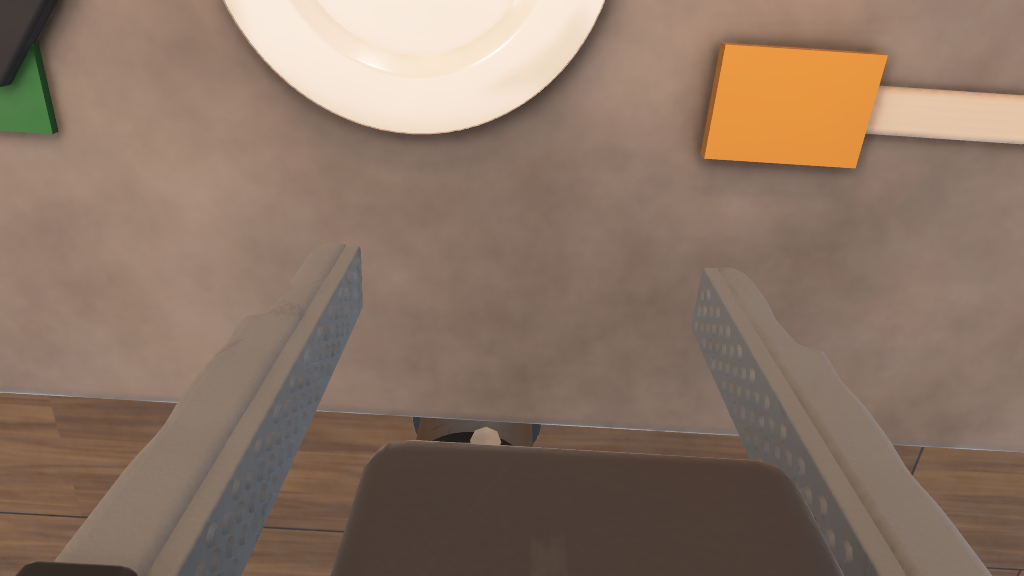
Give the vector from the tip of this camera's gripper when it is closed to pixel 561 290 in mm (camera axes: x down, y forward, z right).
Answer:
(2, 296, 29)

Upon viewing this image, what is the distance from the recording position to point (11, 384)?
1.654 ft

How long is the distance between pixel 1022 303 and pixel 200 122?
54.4cm

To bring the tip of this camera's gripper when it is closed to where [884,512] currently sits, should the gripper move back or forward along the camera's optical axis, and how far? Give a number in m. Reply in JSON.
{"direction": "back", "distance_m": 0.077}

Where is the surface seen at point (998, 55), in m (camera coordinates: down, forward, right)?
(-0.133, 0.396, 0.278)

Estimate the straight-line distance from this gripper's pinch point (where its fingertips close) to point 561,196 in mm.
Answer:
275

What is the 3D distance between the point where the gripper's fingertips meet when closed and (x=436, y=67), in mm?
261

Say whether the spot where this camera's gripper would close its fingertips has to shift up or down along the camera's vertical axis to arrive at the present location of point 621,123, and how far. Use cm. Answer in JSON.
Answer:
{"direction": "up", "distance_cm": 9.8}

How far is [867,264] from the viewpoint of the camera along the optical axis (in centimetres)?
45.4

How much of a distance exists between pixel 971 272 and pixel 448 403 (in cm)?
36.4

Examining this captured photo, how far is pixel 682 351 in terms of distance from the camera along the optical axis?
0.484m

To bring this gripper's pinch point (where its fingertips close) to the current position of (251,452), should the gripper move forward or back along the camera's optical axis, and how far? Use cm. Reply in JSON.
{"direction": "back", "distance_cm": 7.0}

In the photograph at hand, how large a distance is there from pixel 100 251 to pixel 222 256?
0.080 meters

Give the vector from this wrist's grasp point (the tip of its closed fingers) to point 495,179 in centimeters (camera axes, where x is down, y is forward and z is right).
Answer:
(-6.7, 26.3, -1.5)

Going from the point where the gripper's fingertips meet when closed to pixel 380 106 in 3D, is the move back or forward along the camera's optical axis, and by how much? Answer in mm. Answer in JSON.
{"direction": "forward", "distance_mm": 231}

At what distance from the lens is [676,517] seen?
0.044 m

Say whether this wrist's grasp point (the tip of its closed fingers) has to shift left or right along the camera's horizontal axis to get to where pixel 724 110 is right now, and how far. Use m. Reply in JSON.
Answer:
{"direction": "right", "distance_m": 0.117}

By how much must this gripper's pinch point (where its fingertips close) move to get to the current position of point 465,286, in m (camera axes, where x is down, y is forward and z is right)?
(-0.001, 0.296, -0.035)

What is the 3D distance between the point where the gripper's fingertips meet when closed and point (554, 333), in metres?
0.313

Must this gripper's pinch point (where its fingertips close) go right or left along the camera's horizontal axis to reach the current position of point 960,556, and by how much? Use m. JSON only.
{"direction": "right", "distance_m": 0.051}
